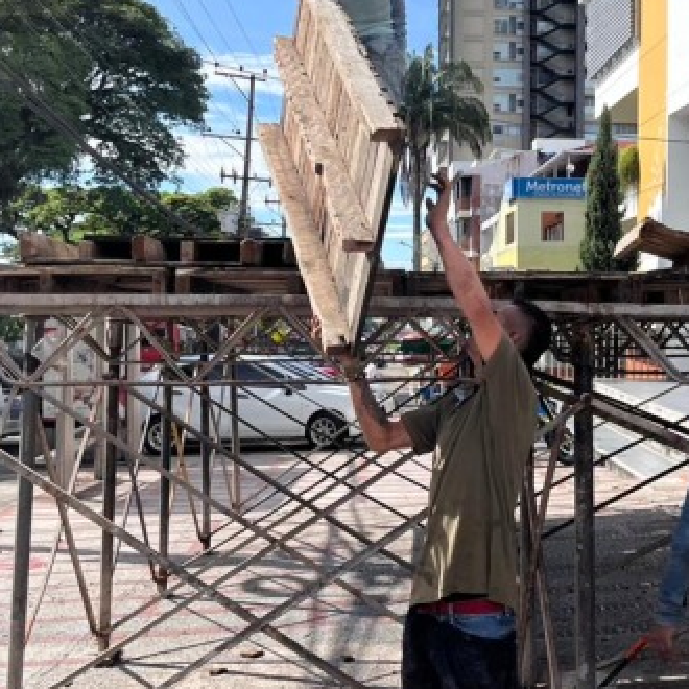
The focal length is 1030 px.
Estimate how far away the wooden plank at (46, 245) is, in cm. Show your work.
Opposite edges: (19, 253), (79, 249)
Real size ≈ 27.8 cm
Apparent size = √((79 − 19)² + (253 − 249)²) = 60 px
Distance from the camera = focal length × real size ÷ apparent size = 1030 × 27.8 ÷ 60 = 477.2 cm
